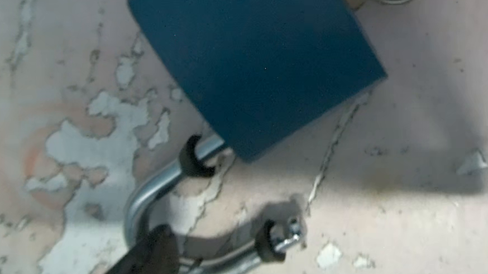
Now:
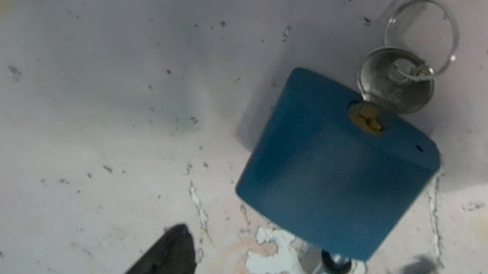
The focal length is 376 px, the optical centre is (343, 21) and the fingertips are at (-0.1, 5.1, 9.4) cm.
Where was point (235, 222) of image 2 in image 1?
[70, 72]
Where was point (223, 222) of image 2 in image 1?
[49, 65]
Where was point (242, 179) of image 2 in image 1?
out of view
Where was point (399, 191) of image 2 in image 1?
[333, 88]
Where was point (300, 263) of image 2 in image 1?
[133, 162]
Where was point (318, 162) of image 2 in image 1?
[271, 7]
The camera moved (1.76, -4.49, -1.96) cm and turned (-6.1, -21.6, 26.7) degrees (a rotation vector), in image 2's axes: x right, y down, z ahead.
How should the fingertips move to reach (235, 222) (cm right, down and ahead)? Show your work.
Same point in image 1: (70, 72)
Lens distortion: small, but non-square pixels can throw off triangulation
Depth by eye ≈ 13.3 cm
Right of the camera ≈ -3.8 cm
Down from the camera ≈ 6.6 cm
From the fingertips = (right, down, depth) - fingertips = (-3.8, 6.6, 13.3) - (-0.1, 5.1, 9.4) = (-3.7, 1.5, 3.9) cm
Between the fingers? no
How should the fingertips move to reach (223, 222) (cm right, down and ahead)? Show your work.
Same point in image 1: (49, 65)
Lens distortion: small, but non-square pixels can throw off triangulation
Depth by eye ≈ 13.4 cm
Right of the camera ≈ -4.3 cm
Down from the camera ≈ 6.6 cm
From the fingertips = (right, down, depth) - fingertips = (-4.3, 6.6, 13.4) - (-0.1, 5.1, 9.4) = (-4.2, 1.5, 4.0) cm
Between the fingers? no
